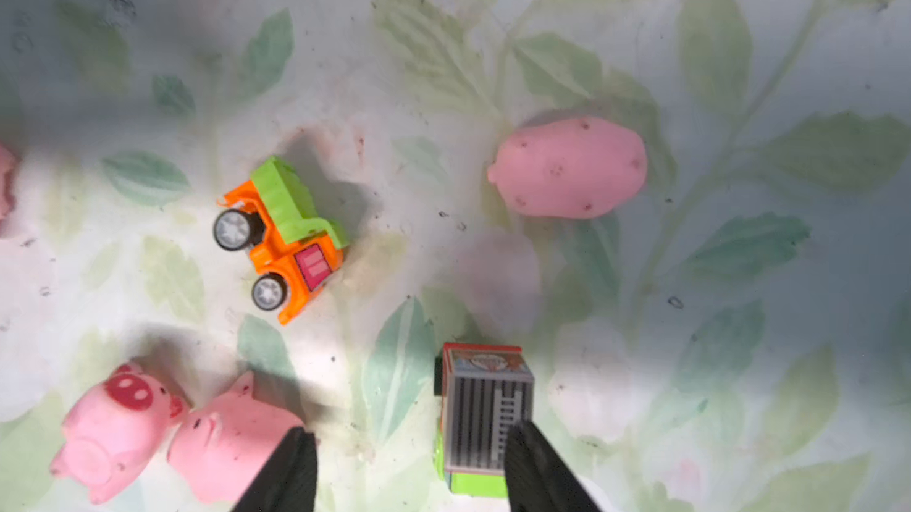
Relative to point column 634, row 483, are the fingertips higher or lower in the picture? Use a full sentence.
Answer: In the picture, the fingertips appear higher than point column 634, row 483.
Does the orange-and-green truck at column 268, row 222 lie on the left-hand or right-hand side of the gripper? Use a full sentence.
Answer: The lateral correction needed for the orange-and-green truck at column 268, row 222 is to the left.
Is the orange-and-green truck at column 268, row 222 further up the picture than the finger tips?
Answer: Yes.
